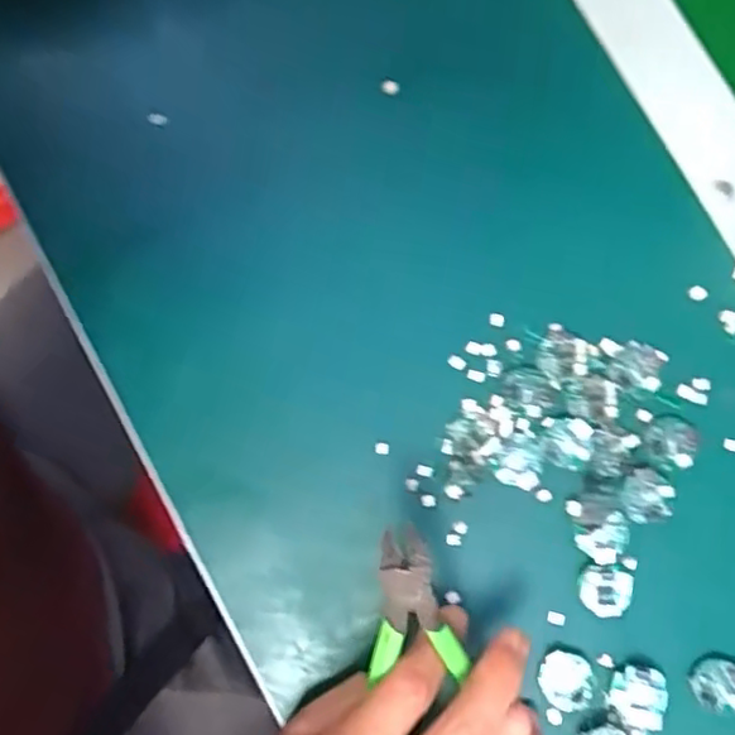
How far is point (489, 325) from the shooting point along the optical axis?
367mm

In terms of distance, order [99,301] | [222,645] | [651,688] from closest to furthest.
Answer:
[651,688] < [99,301] < [222,645]

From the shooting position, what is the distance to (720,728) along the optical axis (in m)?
0.34

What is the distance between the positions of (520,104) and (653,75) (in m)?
0.08

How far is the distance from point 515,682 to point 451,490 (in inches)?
3.37

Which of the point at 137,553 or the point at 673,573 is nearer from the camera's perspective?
the point at 673,573

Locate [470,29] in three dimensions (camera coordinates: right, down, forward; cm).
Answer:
(5.1, -16.9, 37.8)

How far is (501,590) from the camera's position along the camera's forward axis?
0.36 metres

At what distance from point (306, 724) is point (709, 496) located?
211 millimetres

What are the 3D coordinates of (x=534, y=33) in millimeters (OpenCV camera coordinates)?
(82, -164, 372)

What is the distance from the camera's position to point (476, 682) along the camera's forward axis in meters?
0.30

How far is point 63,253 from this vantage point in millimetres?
383

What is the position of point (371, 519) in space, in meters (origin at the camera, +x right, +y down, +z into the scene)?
(0.002, 0.073, 0.364)

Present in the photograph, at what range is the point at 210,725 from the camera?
0.49 metres

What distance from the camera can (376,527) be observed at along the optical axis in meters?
0.36

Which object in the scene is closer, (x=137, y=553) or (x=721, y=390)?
(x=721, y=390)

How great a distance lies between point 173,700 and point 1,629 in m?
0.11

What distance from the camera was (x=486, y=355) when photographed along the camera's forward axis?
1.204 ft

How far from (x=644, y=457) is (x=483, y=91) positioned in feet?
0.65

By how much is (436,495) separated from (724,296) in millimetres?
168

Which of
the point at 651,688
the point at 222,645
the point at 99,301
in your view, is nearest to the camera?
the point at 651,688

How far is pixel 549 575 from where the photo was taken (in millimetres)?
355

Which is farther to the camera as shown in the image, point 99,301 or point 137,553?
point 137,553
